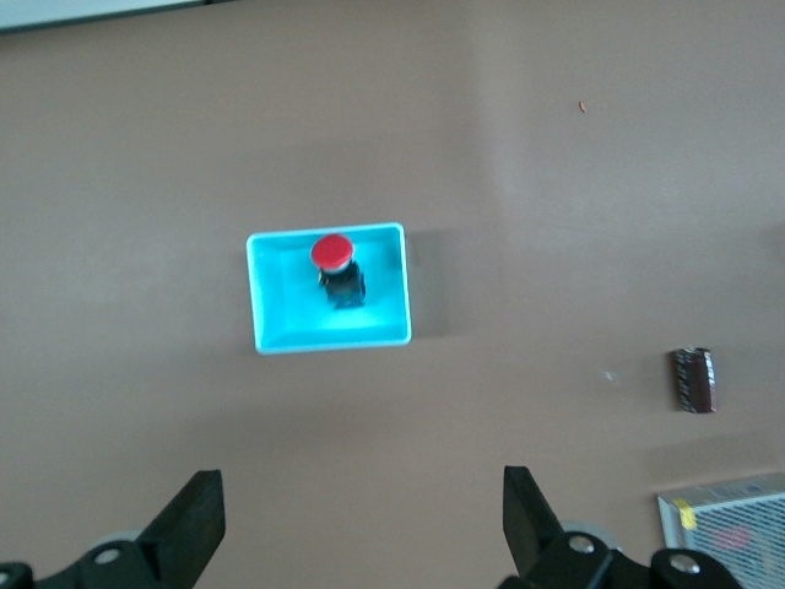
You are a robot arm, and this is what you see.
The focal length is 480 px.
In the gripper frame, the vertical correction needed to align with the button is 82mm up.
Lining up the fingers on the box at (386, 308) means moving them 0mm to the right and 24mm up.
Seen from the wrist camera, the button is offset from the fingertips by 45mm to the left.
